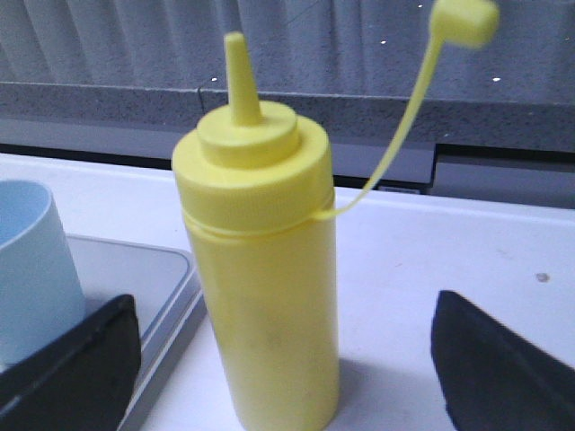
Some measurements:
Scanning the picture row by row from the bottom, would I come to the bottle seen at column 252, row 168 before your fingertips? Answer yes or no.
No.
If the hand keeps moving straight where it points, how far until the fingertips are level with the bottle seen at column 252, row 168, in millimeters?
About 47mm, forward only.
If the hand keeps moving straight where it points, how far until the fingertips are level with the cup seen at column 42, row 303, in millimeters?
About 104mm, forward only.
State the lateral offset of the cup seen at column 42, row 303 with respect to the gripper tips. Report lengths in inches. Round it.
From here, 5in left.
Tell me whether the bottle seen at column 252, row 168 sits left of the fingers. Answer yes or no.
Yes
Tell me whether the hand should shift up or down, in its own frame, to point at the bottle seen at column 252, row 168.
Move up.
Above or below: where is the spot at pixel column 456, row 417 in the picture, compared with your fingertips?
The spot at pixel column 456, row 417 appears below the fingertips in the picture.
